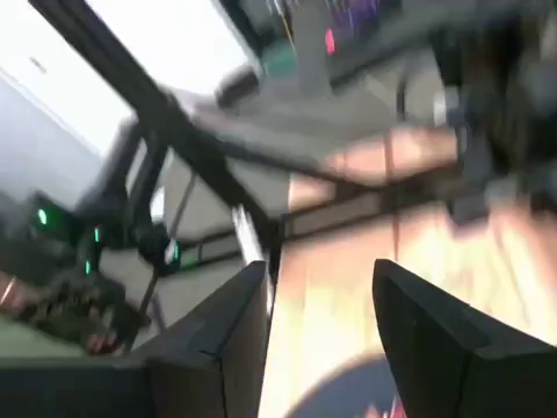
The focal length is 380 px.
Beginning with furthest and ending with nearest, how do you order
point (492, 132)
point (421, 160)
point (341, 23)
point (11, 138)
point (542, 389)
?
point (11, 138)
point (341, 23)
point (421, 160)
point (492, 132)
point (542, 389)

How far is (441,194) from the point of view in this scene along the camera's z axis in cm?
49.4

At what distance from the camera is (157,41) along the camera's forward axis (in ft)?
11.009

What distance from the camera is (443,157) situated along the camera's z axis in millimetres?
548

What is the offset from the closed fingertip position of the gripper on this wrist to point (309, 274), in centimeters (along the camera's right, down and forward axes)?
(3.3, 7.8, 44.6)

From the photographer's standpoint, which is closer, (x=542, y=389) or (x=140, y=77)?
(x=542, y=389)

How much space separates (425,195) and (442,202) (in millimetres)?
25

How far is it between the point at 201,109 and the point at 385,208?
11.410ft

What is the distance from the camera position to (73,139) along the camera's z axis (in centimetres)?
296.9

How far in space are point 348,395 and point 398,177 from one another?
0.990 ft

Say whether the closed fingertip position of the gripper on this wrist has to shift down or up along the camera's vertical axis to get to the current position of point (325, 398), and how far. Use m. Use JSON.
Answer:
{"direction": "down", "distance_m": 0.197}

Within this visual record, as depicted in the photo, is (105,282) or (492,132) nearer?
(492,132)

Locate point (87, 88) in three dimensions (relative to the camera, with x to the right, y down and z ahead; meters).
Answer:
(-1.394, -0.877, 2.751)

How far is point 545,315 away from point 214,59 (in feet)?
11.872

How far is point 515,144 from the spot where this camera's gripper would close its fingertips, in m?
0.238

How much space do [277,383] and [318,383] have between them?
2.26 inches

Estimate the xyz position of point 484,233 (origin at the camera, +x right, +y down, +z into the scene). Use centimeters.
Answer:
(24.7, 3.0, 44.4)

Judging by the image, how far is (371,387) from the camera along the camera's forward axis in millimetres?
403

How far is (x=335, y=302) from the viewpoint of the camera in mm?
498

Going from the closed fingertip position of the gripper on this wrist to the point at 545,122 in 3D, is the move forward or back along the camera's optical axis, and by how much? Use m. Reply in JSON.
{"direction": "forward", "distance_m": 0.137}

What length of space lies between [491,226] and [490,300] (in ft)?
0.316

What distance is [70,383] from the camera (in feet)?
0.114

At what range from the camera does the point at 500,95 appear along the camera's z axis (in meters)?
0.294

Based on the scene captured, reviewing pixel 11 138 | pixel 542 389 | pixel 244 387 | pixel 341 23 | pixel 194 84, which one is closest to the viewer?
pixel 542 389

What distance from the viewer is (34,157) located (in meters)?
3.017

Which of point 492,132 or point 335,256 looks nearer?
point 492,132

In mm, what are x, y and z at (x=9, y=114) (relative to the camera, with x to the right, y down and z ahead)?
(-1970, -693, 2763)
